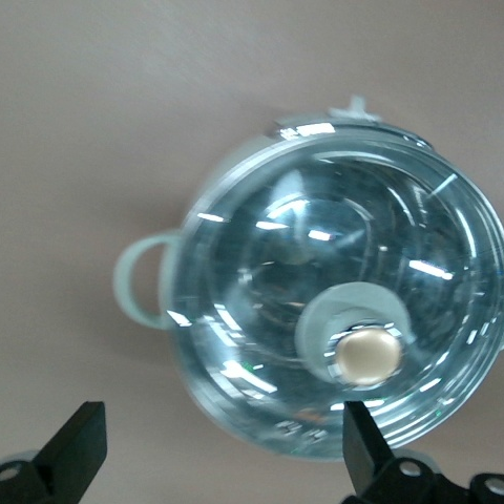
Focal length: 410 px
1. How far must I push the gripper forward so the fingertips line up with the knob?
[A] 9.9 inches
[B] 1.3 inches
[C] 5.0 inches
[D] 2.5 inches
D
2. What's the left-right separation from the fingertips to the knob?
[A] 3.0 inches to the right
[B] 3.0 inches to the left
A
